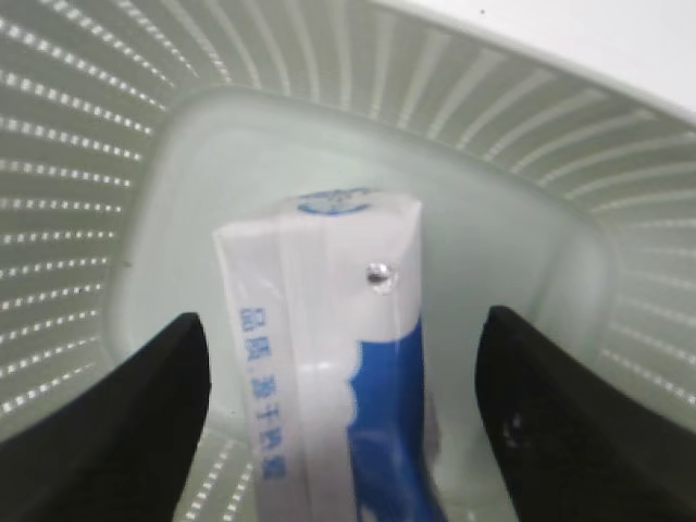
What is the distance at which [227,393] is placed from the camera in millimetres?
199

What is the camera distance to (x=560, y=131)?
0.143m

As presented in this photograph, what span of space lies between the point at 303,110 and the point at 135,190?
2.59 inches

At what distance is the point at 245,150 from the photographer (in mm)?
188

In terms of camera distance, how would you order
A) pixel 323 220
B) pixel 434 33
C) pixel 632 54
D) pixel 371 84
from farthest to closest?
pixel 632 54
pixel 371 84
pixel 434 33
pixel 323 220

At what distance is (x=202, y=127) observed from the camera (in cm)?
18.8

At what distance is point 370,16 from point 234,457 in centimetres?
15.3

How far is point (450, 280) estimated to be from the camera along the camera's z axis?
19.1 cm

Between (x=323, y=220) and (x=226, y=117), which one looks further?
(x=226, y=117)

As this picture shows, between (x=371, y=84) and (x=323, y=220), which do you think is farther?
(x=371, y=84)

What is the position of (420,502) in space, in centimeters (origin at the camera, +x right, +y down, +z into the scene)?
(1.2, 4.5, 9.2)

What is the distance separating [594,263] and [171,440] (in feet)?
0.493

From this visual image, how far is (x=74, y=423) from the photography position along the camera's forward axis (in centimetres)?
7.7

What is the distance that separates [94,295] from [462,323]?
130 mm

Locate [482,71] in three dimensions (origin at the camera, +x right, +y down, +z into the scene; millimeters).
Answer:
(31, -40, 126)

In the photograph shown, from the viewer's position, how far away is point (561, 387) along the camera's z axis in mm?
86

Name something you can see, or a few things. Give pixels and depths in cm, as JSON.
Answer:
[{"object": "milk", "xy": [327, 327], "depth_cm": 9.0}, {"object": "basket floor", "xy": [511, 262], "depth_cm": 18.9}]

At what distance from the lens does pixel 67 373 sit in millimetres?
176
